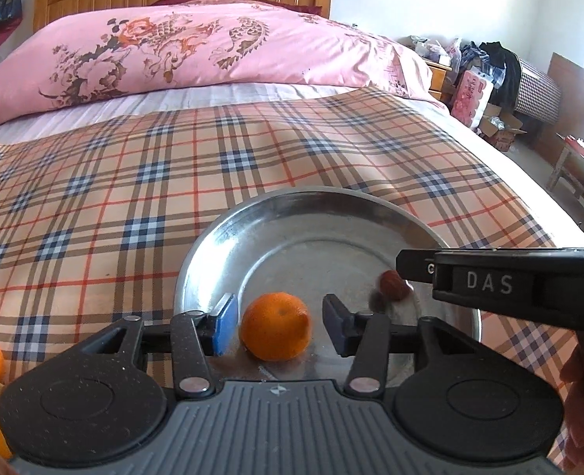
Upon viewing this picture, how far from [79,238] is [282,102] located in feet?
1.364

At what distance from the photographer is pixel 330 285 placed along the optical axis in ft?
0.713

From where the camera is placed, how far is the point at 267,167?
31.4 centimetres

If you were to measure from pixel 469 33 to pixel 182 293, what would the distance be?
113.55 inches

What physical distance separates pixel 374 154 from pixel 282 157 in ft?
0.378

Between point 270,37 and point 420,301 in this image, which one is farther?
point 270,37

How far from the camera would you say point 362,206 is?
0.251 meters

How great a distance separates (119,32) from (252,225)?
672 mm

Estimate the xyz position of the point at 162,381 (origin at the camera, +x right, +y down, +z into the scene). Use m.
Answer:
(-0.078, 0.088, 0.149)

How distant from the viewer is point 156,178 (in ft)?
0.955

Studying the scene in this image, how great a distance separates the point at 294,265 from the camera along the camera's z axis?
22.7cm

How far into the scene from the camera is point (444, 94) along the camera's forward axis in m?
1.878

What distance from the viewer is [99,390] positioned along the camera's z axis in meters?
0.050

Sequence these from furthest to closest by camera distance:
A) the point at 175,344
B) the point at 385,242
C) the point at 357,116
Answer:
the point at 357,116
the point at 385,242
the point at 175,344

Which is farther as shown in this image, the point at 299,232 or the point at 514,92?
the point at 514,92

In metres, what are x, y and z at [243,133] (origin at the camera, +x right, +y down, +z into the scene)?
(-0.062, -0.134, 0.355)

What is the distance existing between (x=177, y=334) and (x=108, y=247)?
18.3cm

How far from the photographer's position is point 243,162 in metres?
0.320

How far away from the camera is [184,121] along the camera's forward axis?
380 millimetres

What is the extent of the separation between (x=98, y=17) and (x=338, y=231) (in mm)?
834

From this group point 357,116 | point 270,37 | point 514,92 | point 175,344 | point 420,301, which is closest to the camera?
point 175,344

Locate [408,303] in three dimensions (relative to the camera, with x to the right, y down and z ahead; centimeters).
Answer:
(9.0, 5.1, 20.9)

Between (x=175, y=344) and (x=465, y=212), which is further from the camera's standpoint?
(x=465, y=212)
